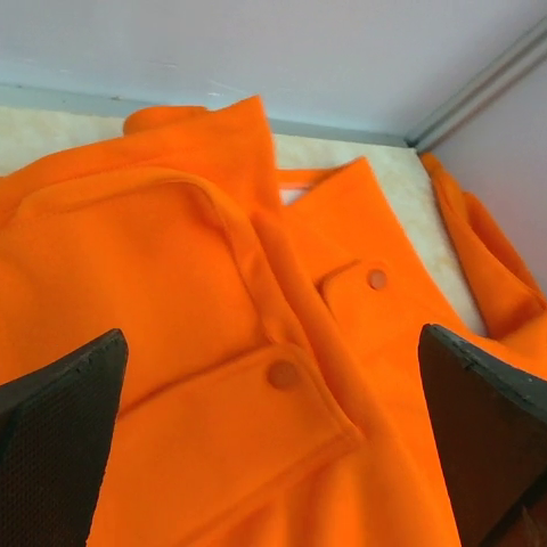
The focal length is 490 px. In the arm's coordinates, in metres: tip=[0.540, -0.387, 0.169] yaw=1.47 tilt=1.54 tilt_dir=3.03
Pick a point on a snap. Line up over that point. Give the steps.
Snap: at (283, 374)
Going straight down, the gripper lands at: (135, 443)
Gap right in the image ≈ 0.070 m
Gap up in the image ≈ 0.048 m
Image right, in the arm's axes = (cos(yaw), sin(yaw)) = (cos(1.47), sin(1.47)) = (0.101, 0.995)
Image up, in the arm's axes = (-sin(yaw), cos(yaw)) = (-0.995, 0.101)
Move = gap right × image right + gap up × image up = 0.070 × (0.101, 0.995) + 0.048 × (-0.995, 0.101) = (-0.041, 0.074) m
New position = tip + move = (0.540, -0.387) + (-0.041, 0.074) = (0.499, -0.313) m
Length of the move = √((-0.041)² + 0.074²) = 0.085 m
Lined up already (within 0.02 m)? 0.085 ≥ 0.02, so no
